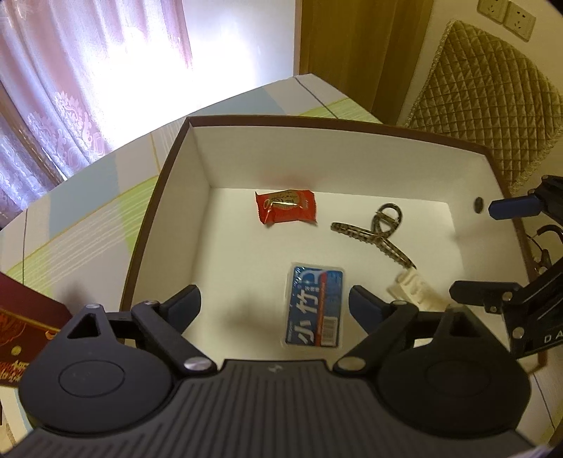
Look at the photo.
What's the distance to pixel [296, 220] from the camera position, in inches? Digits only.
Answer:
12.1
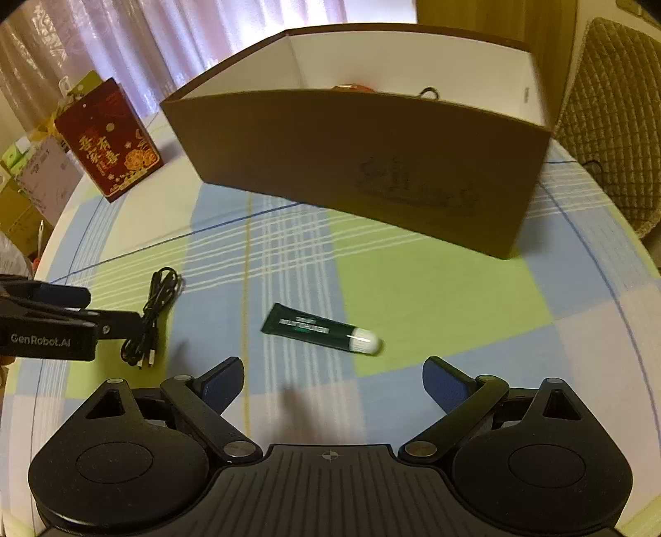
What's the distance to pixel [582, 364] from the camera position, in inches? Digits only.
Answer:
6.2
